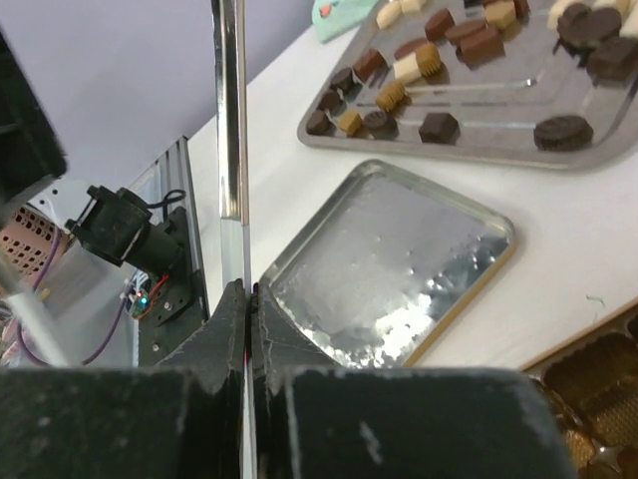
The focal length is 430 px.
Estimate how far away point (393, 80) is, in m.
0.49
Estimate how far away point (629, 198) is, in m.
0.28
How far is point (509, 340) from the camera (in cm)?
28.2
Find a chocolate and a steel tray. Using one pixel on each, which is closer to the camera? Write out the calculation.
Chocolate: pixel (563, 134), depth ≈ 31.4 cm
Steel tray: pixel (534, 85), depth ≈ 36.6 cm
Depths: 31.4 < 36.6
Closer: chocolate
